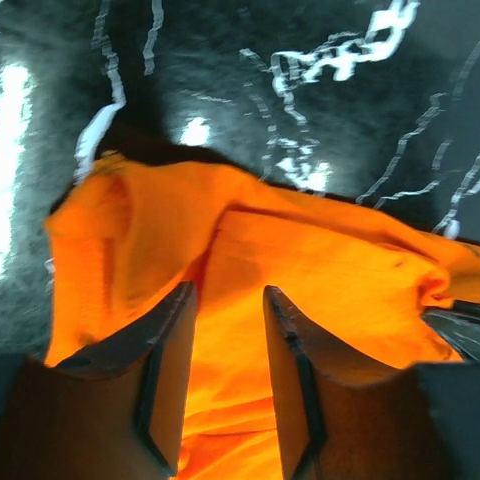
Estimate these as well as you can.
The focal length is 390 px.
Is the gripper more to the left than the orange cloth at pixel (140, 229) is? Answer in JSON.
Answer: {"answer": false}
